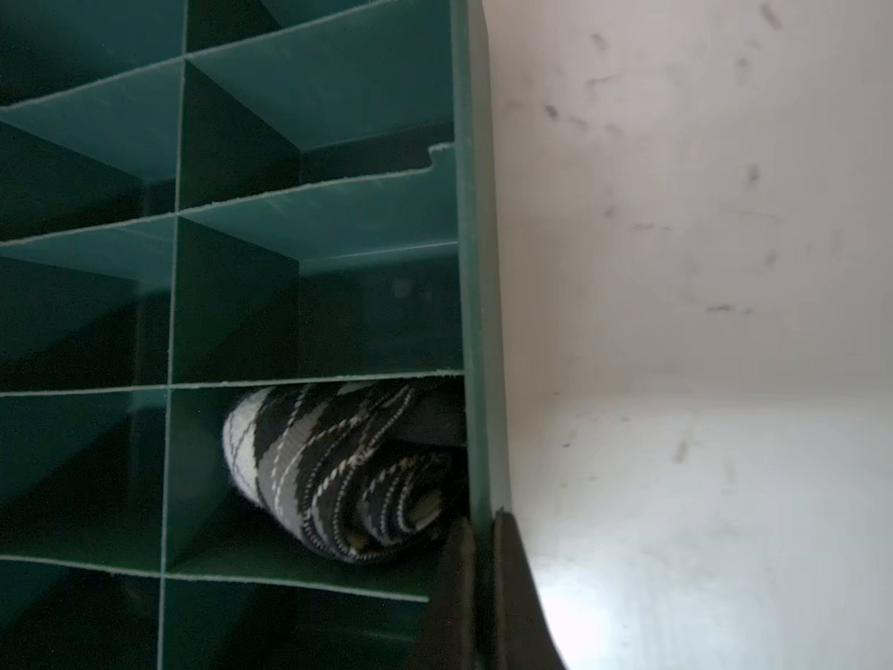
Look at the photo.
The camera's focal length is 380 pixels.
[request] Relative to the TCP, is the green divided tray seen at x=187, y=142 off to the right?
[reply] No
[request] Would the gripper still be short of the green divided tray seen at x=187, y=142 after advancing 0.04 m in the direction it points?
[reply] Yes
